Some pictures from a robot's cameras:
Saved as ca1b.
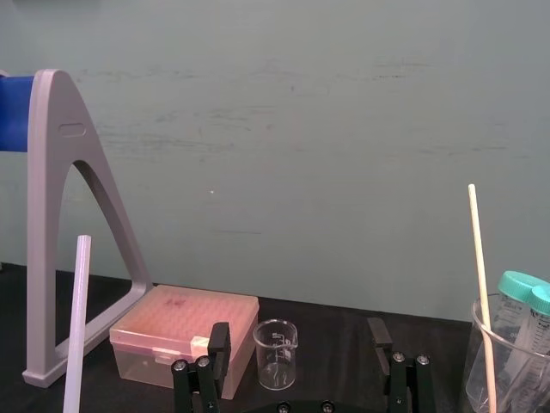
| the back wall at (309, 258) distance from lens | 712mm |
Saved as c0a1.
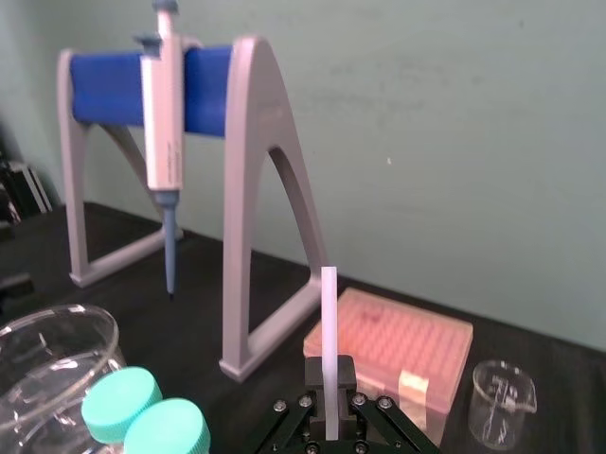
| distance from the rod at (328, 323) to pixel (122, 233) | 553mm |
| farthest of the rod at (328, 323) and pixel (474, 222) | pixel (474, 222) |
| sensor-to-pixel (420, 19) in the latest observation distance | 535mm |
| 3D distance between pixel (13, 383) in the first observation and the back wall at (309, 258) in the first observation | 512mm |
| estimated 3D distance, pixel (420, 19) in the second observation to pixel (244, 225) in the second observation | 444mm |
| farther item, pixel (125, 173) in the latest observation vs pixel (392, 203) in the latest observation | pixel (125, 173) in the latest observation |
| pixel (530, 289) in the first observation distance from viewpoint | 229mm |
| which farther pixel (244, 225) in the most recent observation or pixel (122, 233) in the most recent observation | pixel (122, 233) in the most recent observation |
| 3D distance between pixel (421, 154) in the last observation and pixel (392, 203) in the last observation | 110mm |
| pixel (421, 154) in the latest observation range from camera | 621mm |
